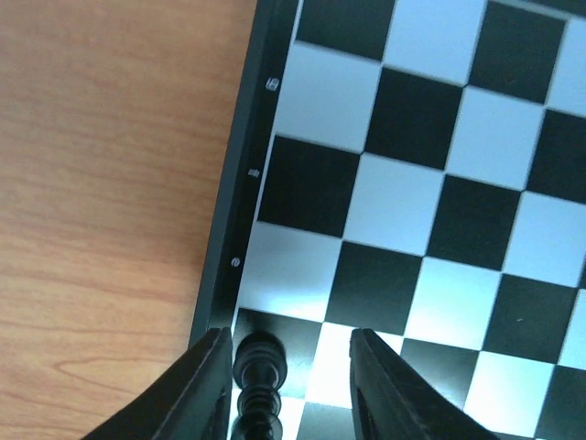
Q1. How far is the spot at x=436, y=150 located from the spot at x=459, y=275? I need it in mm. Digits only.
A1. 47

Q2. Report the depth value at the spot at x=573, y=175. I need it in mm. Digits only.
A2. 133

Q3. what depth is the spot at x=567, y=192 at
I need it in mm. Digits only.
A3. 133

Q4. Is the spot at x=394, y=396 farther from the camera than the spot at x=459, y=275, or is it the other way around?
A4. spot at x=459, y=275

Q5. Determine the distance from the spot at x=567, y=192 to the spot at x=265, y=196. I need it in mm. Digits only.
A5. 113

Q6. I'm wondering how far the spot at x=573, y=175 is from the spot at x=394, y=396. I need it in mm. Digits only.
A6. 124

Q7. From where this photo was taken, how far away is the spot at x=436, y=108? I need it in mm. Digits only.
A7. 128

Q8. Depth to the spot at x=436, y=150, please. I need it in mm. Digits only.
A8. 129

